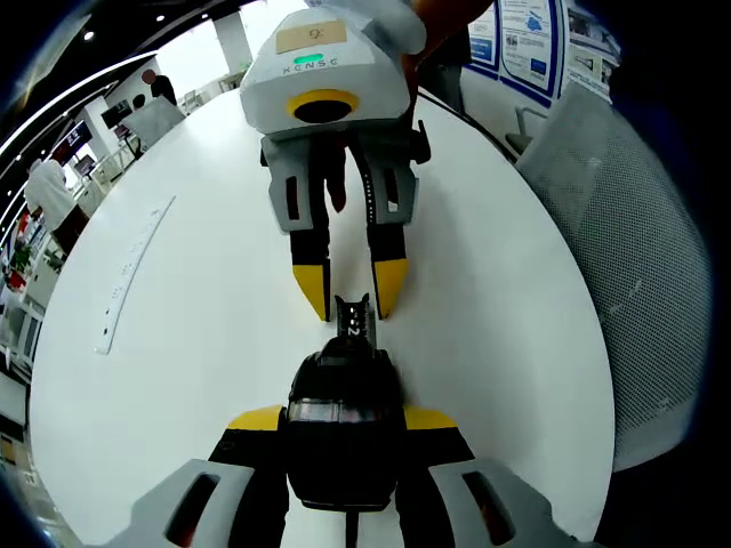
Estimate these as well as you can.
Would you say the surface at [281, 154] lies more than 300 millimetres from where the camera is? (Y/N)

N.

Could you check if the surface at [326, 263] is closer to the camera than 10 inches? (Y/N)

Y.

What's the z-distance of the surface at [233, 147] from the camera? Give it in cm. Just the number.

39.4

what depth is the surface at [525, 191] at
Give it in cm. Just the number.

24.9

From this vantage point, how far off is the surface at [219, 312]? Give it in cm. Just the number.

19.8

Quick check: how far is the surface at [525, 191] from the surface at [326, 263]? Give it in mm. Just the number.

294

